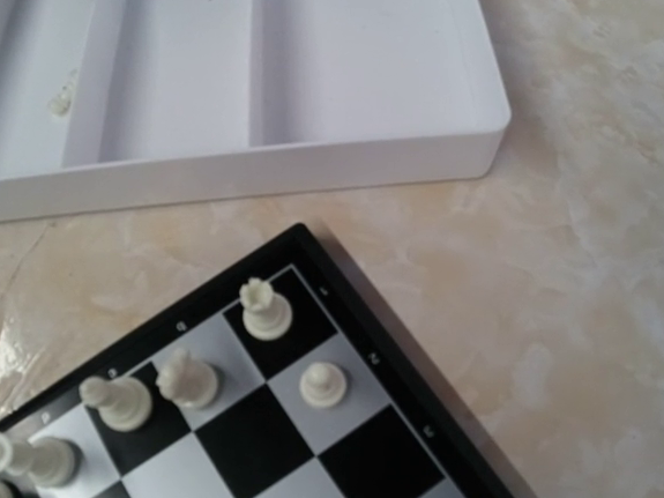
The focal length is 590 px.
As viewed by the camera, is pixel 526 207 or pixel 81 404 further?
pixel 526 207

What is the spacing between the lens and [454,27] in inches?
11.23

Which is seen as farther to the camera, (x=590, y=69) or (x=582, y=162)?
(x=590, y=69)

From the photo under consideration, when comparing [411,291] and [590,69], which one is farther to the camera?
[590,69]

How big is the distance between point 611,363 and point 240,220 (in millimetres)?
163

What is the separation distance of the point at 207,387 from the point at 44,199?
4.63 inches

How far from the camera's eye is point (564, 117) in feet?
0.858

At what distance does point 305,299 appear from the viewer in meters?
0.217

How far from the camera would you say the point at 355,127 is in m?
0.265

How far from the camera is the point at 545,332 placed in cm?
22.2

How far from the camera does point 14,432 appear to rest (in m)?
0.204

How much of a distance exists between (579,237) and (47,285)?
0.231 metres

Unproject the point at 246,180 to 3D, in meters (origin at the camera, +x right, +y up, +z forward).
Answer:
(-0.035, 0.028, 0.242)

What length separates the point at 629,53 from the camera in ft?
0.903

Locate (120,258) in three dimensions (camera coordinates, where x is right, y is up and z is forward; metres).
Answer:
(-0.092, -0.004, 0.248)

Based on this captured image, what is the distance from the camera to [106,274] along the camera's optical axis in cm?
24.6

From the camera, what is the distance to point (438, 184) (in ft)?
0.827

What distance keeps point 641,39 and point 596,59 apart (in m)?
0.033

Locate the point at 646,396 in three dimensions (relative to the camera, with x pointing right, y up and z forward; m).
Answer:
(0.122, -0.057, 0.209)

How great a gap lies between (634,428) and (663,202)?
3.96 inches

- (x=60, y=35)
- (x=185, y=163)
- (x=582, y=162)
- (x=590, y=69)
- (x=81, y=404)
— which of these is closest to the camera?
(x=81, y=404)

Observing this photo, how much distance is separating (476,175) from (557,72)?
0.251ft

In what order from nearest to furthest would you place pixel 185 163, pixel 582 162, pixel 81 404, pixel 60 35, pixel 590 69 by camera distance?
pixel 81 404, pixel 185 163, pixel 582 162, pixel 590 69, pixel 60 35
